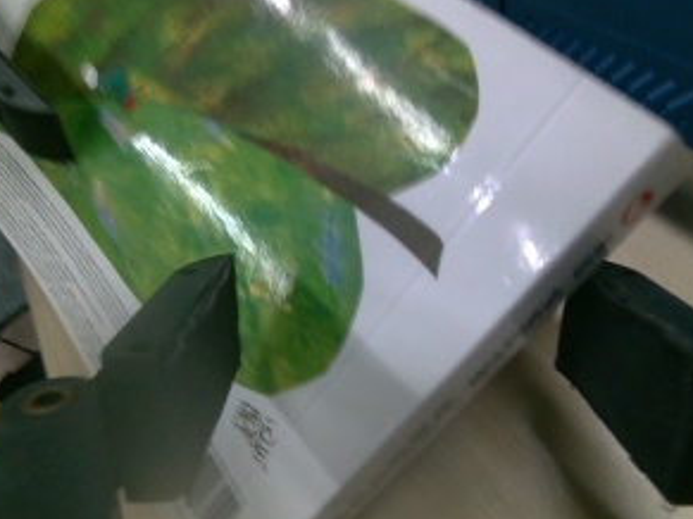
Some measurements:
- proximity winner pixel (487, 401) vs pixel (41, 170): pixel (487, 401)
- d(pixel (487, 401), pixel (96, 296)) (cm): 11.1
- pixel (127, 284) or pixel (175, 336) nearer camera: pixel (175, 336)
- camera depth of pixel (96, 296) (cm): 14.8
